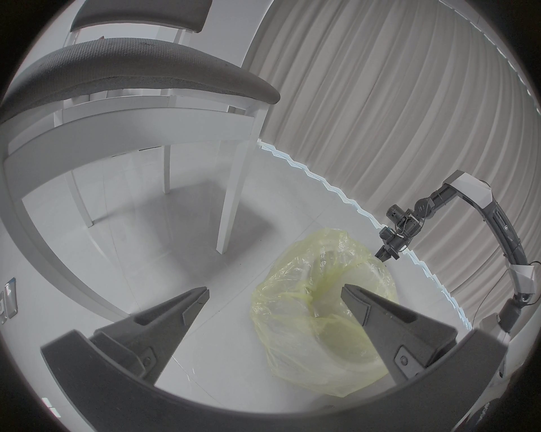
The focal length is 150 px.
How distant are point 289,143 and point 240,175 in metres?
1.366

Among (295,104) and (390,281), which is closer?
(390,281)

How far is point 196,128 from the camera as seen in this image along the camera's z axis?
143mm

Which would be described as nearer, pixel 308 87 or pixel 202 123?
pixel 202 123

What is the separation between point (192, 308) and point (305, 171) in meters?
1.478

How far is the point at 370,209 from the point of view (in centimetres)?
115.2

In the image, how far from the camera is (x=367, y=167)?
1.066 m

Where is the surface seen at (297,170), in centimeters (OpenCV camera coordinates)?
(24.6, -43.9, 134.2)

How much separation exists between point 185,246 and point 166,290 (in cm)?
15.0

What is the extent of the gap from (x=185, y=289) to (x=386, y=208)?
4.776 feet

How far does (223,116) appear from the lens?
0.526ft

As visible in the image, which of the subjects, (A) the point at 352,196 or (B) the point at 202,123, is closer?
(B) the point at 202,123

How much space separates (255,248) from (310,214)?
1.467 ft

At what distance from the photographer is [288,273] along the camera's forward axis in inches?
8.15

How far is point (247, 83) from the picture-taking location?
13.3 centimetres

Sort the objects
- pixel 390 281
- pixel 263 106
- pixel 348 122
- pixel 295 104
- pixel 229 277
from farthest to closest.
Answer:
pixel 295 104 > pixel 348 122 > pixel 229 277 > pixel 390 281 > pixel 263 106

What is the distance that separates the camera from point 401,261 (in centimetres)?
87.4

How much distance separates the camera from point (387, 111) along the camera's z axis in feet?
2.670

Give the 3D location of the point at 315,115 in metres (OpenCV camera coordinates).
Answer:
(0.404, -0.927, 1.139)

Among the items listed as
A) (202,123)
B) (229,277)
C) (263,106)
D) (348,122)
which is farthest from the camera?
(348,122)

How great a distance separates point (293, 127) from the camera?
52.57 inches

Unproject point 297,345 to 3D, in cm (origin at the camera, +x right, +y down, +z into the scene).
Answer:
(3.3, 16.0, 14.3)

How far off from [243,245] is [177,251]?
21.9 centimetres
